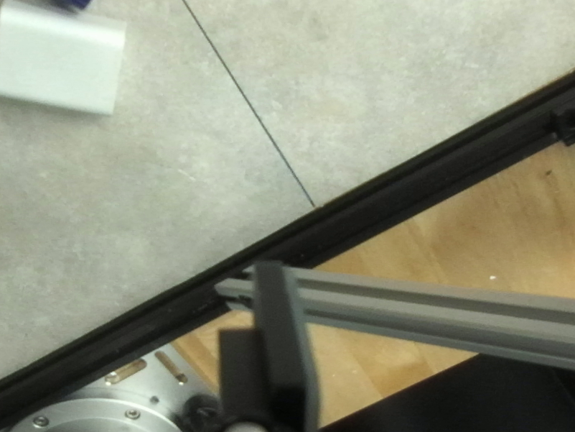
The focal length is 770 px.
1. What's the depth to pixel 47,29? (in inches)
The depth is 12.5 in.
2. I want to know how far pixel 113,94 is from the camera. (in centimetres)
Maybe 33.6 cm.
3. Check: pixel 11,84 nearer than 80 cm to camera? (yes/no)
yes
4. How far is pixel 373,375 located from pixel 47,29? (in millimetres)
I'd say 280 mm.
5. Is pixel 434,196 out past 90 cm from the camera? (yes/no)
no
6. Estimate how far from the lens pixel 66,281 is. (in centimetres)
Depth: 41.1 cm.
